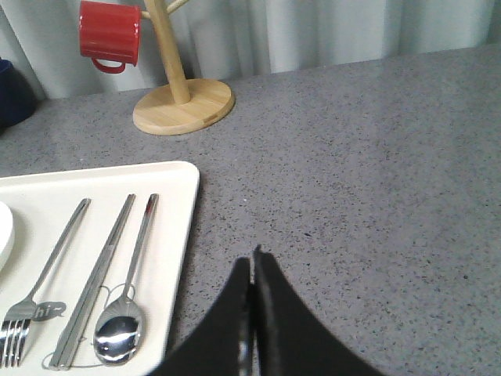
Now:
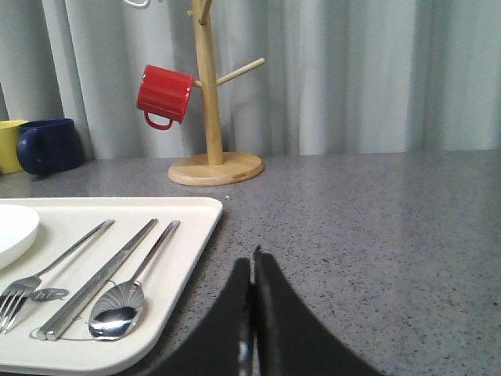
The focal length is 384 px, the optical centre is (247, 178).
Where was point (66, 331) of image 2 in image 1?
[75, 357]
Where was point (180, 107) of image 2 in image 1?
[131, 49]
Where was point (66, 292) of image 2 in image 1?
[64, 306]
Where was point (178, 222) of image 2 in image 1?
[157, 197]
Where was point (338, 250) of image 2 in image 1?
[319, 219]
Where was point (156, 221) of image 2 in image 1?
[134, 197]
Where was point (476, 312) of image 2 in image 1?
[447, 289]
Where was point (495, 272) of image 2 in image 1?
[467, 234]
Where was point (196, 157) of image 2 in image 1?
[159, 92]
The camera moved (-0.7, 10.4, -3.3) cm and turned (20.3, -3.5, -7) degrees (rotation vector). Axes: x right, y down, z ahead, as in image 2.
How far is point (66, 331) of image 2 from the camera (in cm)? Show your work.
In image 1: (75, 357)
Lens distortion: small
With the camera's turn undone = (75, 357) rotated by (-20.3, 3.5, 7) degrees = (27, 525)
Parallax in y = 525 - 331 = 194 px
Pixels from centre = 525 - 178 = 347 px
Depth = (focal length * move down - pixels from centre * move ahead) / parallax = (384 * 10.4 - 347 * (-3.3)) / 194 = (3993.6 - (-1145.1)) / 194 = 5138.7 / 194 = 26.5 cm
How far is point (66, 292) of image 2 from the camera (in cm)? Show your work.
In image 1: (64, 306)
Lens distortion: small
With the camera's turn undone = (64, 306) rotated by (-20.3, 3.5, 7) degrees = (34, 449)
Parallax in y = 449 - 292 = 157 px
Pixels from centre = 449 - 178 = 271 px
Depth = (focal length * move down - pixels from centre * move ahead) / parallax = (384 * 10.4 - 271 * (-3.3)) / 157 = (3993.6 - (-894.3)) / 157 = 4887.9 / 157 = 31.1 cm
